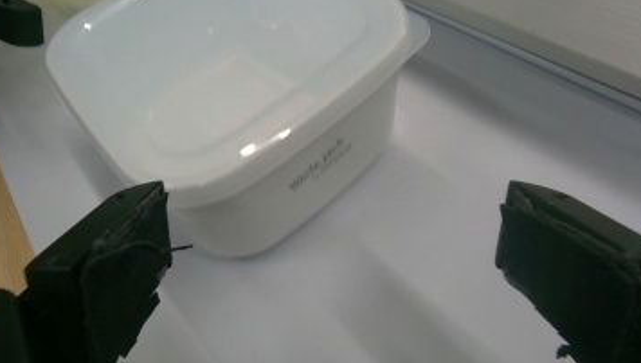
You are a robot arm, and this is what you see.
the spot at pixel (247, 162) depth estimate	11.5 cm.
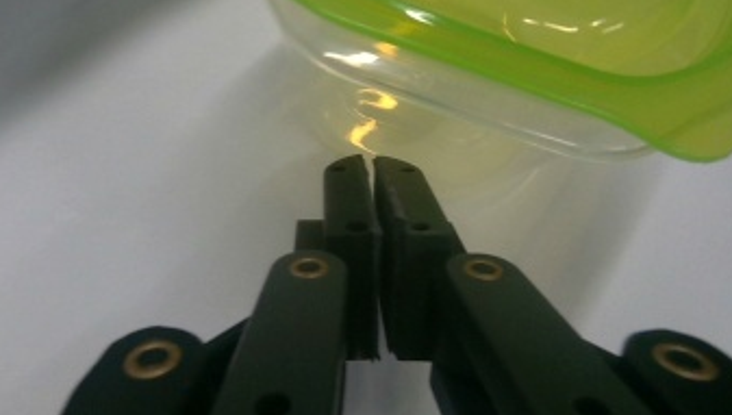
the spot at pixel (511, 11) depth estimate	16.9 cm.
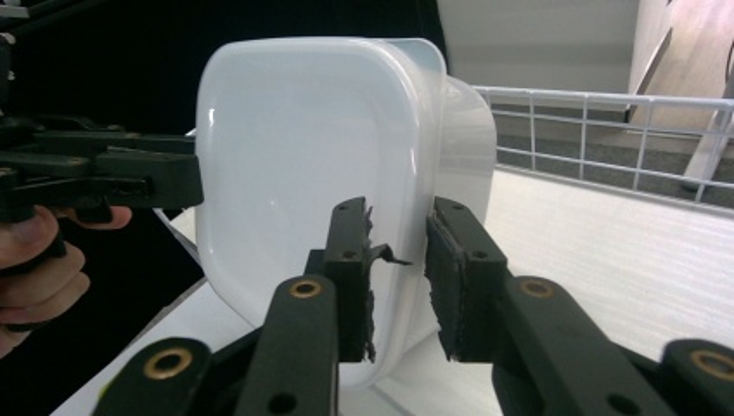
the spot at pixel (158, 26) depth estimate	99.3 cm.
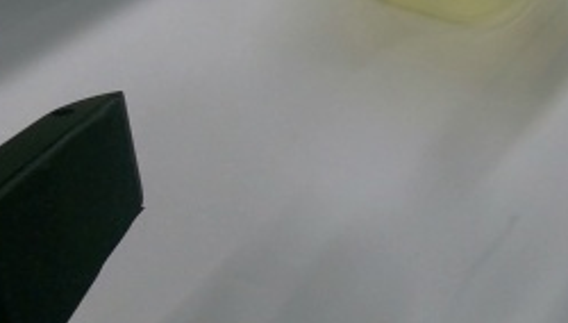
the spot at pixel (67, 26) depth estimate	17.9 cm.
